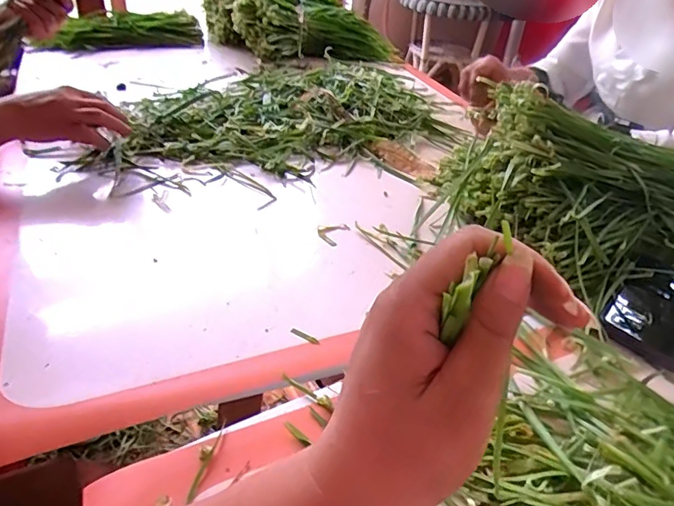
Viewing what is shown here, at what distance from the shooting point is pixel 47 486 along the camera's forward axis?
0.826 m

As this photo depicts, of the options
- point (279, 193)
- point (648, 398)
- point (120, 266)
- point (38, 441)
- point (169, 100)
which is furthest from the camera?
point (169, 100)

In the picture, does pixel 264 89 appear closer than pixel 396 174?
No

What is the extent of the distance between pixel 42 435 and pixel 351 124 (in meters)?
0.603

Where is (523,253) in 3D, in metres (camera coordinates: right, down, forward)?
(0.072, 0.000, 0.193)

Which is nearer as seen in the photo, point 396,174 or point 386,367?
point 386,367

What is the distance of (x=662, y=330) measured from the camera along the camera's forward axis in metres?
0.601

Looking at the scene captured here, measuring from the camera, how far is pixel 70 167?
69.0 cm

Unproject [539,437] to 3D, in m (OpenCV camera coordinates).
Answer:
(0.149, 0.136, 0.369)

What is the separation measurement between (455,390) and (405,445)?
0.026 m

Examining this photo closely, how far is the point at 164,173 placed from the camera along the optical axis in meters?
0.698

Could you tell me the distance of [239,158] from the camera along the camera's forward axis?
0.725 metres

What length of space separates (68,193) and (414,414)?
66.8 centimetres

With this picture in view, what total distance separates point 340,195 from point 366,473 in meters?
0.500

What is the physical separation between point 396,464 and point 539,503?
193 millimetres

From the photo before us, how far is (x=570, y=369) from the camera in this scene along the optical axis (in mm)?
443

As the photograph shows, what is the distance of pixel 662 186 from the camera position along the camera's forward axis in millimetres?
579

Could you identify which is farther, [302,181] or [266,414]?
[302,181]

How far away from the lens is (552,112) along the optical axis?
0.563 meters

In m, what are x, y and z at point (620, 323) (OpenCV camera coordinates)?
(0.391, 0.096, 0.684)

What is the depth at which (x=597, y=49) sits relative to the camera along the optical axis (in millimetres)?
902

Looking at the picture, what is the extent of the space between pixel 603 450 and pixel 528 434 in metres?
0.050

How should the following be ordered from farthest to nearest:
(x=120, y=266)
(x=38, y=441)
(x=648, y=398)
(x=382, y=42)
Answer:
(x=382, y=42) > (x=120, y=266) > (x=648, y=398) > (x=38, y=441)
